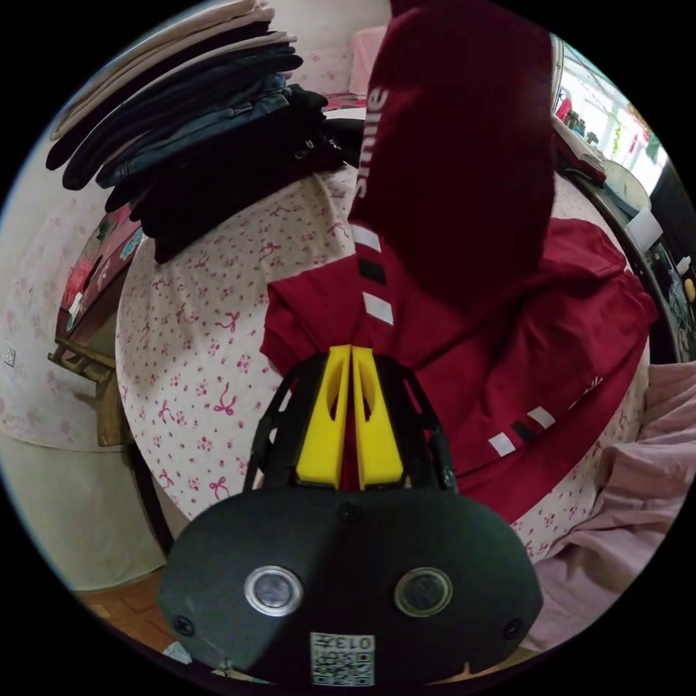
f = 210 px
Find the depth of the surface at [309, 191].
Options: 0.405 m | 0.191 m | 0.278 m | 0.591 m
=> 0.278 m
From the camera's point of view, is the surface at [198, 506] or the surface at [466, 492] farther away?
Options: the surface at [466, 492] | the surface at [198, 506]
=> the surface at [198, 506]
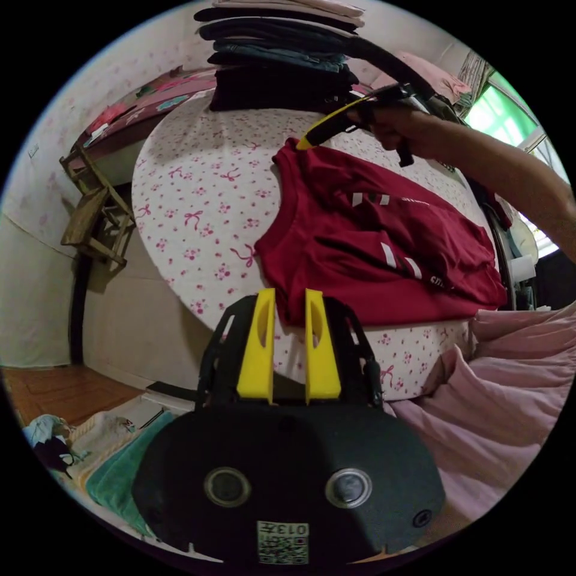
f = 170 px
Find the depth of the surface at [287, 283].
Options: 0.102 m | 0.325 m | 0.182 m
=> 0.182 m
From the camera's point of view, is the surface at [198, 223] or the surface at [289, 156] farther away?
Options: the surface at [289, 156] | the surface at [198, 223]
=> the surface at [289, 156]
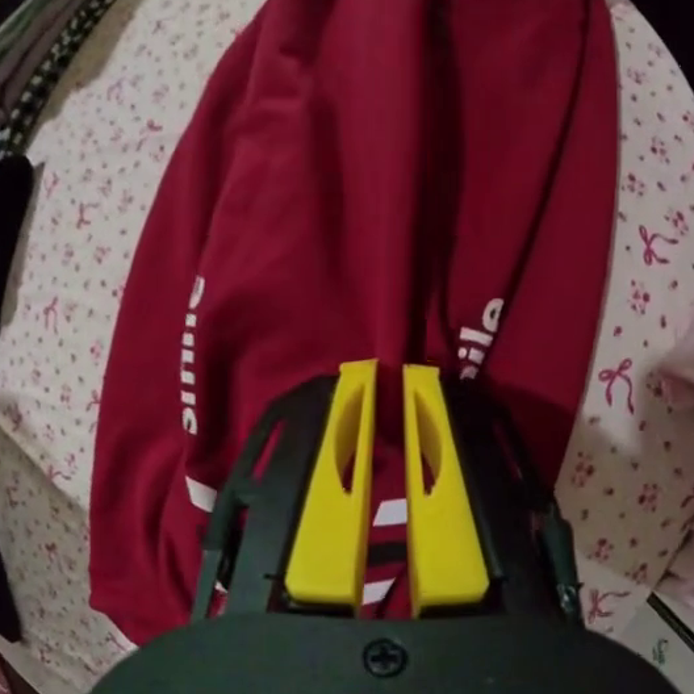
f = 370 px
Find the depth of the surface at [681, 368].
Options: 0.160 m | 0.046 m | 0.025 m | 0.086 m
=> 0.160 m
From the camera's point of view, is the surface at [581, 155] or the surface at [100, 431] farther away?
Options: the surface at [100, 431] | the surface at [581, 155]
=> the surface at [100, 431]
